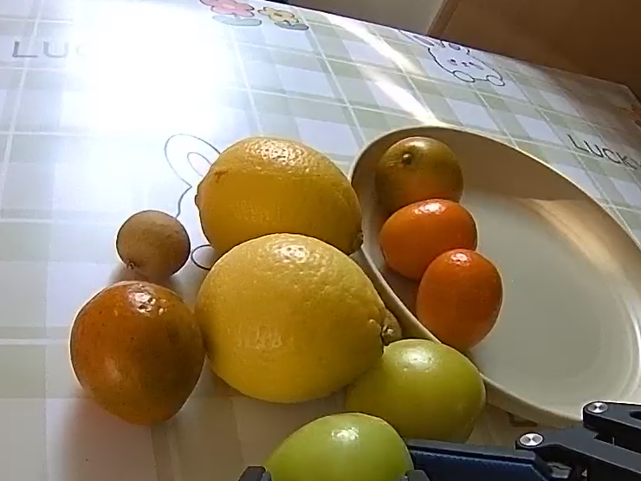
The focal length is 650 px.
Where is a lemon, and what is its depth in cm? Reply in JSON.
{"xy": [289, 314], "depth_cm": 19.1}
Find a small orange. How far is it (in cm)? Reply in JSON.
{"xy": [419, 231], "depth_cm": 27.0}
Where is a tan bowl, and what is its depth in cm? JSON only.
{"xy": [587, 326], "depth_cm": 31.8}
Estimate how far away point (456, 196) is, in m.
0.30
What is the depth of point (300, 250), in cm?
20.1
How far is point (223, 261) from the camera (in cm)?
20.6
